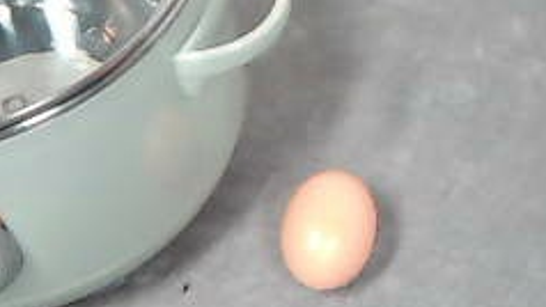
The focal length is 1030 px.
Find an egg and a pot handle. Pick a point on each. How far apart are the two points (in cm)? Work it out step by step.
Egg: at (329, 225), depth ≈ 45.6 cm
Pot handle: at (196, 65), depth ≈ 41.1 cm
Offset in the image plane ≈ 8.8 cm
Depth offset = 45.6 − 41.1 = 4.5 cm
Straight-line distance = √(offset in the image plane² + depth offset²) = √(8.8² + 4.5²) = 9.9 cm
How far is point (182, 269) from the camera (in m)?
0.493
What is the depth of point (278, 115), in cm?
54.1
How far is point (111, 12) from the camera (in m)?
0.523
